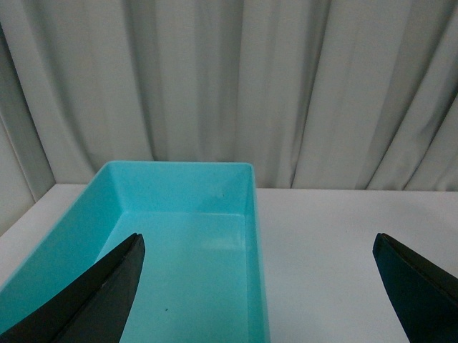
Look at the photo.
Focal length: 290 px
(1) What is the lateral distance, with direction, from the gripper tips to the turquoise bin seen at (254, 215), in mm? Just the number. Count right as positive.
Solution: 23
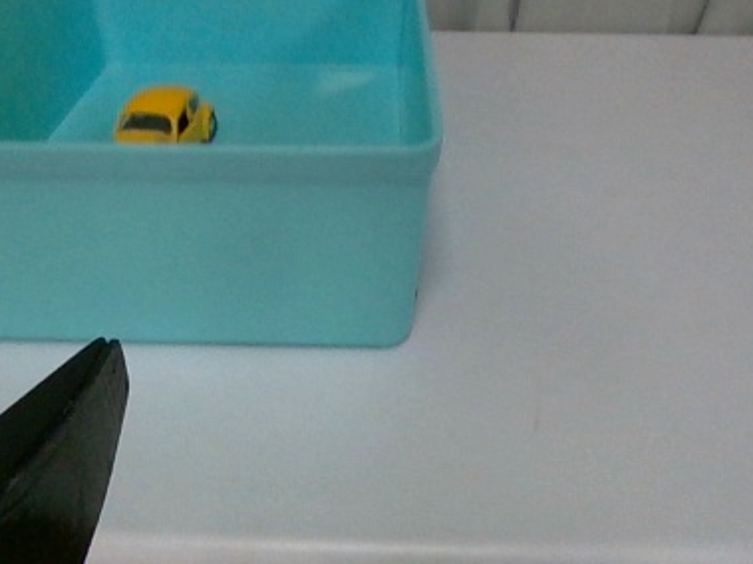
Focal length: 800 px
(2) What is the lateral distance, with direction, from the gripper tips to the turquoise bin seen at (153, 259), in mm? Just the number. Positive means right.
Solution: -93
